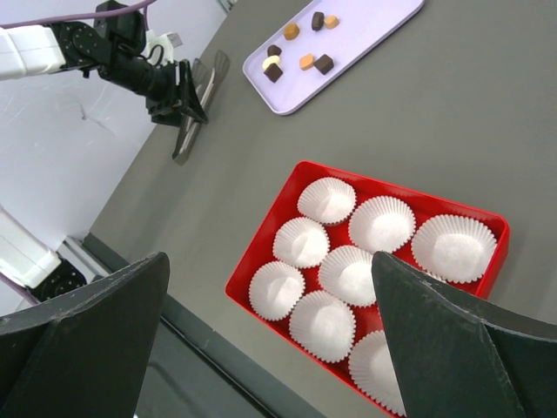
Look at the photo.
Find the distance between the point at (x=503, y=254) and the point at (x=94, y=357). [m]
approx. 0.351 metres
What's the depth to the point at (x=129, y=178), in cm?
approx. 76.6 centimetres
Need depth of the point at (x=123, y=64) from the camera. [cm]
approx. 53.7 centimetres
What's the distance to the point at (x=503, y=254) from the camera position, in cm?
approx. 32.1 centimetres
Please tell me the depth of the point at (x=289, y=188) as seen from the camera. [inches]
approx. 17.6 inches
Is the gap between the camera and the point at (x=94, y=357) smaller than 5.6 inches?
yes
